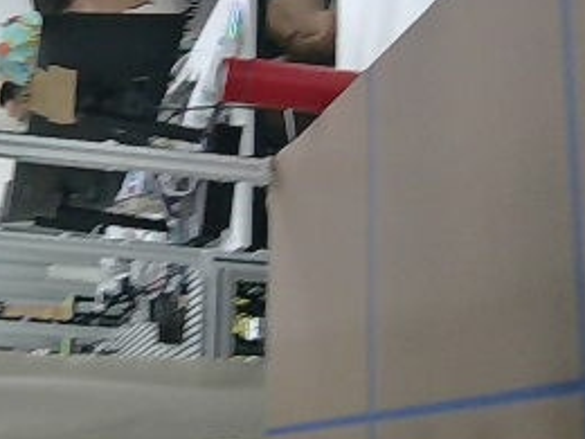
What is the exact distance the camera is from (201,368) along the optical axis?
2.084 metres

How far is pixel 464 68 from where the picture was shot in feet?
3.270

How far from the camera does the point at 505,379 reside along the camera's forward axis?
876 mm

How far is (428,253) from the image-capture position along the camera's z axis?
1.038 meters

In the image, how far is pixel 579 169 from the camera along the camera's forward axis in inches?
31.52

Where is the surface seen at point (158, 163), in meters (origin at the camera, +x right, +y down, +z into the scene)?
(-0.197, -0.083, 1.526)

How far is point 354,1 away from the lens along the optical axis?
163.9 centimetres

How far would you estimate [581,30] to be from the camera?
0.812 metres

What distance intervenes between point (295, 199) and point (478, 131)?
53.8cm

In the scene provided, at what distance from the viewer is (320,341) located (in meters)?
1.324

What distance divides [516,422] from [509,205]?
0.176 m

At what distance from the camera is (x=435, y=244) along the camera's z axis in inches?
40.29

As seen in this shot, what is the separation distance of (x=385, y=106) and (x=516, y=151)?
0.310m

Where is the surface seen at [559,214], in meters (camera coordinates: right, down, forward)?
(0.200, -0.004, 0.823)

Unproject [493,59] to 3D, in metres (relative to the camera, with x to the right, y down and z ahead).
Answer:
(0.175, -0.141, 0.944)
